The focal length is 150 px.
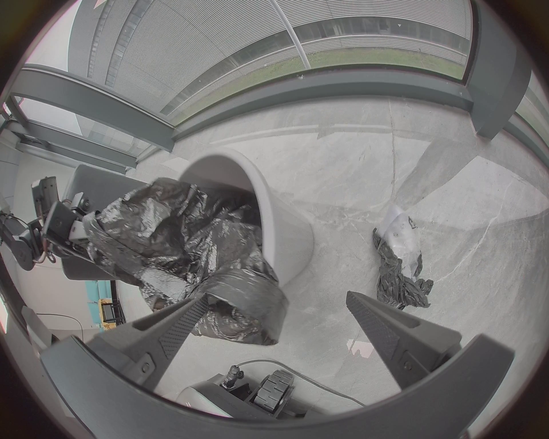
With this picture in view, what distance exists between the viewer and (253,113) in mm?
452

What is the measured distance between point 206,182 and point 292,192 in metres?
0.206

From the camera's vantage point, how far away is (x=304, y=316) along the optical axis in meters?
0.308

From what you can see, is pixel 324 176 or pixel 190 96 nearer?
pixel 324 176

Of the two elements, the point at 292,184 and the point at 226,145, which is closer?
the point at 292,184

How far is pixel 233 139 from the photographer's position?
485mm

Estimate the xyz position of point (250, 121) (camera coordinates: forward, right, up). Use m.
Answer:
(0.452, -0.082, 0.344)

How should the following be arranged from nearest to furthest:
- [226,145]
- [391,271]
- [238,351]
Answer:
[391,271] → [238,351] → [226,145]

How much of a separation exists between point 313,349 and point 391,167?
0.449m

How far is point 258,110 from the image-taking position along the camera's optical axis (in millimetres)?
442

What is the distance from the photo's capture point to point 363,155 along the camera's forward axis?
0.276 metres

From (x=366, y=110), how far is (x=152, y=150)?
151.2cm

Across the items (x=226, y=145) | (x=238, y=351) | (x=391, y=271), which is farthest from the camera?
(x=226, y=145)

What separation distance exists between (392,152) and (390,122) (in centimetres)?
8.1

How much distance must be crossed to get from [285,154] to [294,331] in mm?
456

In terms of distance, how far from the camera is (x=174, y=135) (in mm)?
716

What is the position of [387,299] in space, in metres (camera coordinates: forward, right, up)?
(0.190, 0.187, -0.131)

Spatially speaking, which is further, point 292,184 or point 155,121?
point 155,121

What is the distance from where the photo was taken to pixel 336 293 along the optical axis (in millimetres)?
284

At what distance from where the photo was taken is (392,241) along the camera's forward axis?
20.1 centimetres

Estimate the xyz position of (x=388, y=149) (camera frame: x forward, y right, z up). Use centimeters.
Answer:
(24.8, 24.4, 15.2)

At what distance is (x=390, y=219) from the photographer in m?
0.203
